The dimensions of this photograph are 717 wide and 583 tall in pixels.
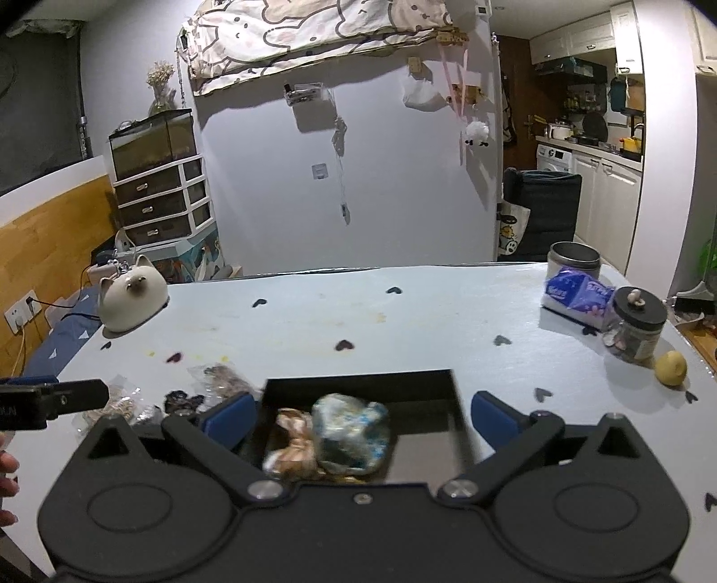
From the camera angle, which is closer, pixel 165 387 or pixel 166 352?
pixel 165 387

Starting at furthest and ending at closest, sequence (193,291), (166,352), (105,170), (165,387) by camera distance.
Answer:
(105,170), (193,291), (166,352), (165,387)

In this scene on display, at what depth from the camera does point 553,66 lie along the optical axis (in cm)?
195.4

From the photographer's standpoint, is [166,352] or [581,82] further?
[581,82]

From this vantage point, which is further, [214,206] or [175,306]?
[214,206]

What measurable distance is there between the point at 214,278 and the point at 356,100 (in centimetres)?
88.6

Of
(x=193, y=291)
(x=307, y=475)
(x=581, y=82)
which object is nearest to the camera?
(x=307, y=475)

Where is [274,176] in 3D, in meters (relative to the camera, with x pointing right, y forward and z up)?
(-0.353, 1.174, 0.519)

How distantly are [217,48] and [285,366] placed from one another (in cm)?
118.8

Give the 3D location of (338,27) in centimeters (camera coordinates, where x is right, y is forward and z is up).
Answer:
(-9.2, 82.0, 95.7)

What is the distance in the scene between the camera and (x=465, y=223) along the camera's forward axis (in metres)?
1.227

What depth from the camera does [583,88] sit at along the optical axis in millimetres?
2066

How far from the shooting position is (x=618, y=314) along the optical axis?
0.378 m

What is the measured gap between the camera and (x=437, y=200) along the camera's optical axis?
118.7 centimetres

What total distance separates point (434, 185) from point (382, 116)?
32.0 cm

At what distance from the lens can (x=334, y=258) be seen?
1.334 metres

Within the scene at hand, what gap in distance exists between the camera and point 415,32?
820 mm

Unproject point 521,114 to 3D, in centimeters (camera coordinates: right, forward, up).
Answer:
(151.8, 257.7, 191.4)

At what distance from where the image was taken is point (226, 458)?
0.064 meters

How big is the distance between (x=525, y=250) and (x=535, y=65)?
2.504 meters

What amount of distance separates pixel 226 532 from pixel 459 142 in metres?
1.254

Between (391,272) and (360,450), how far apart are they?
0.446 metres

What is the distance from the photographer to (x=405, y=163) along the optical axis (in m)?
1.123
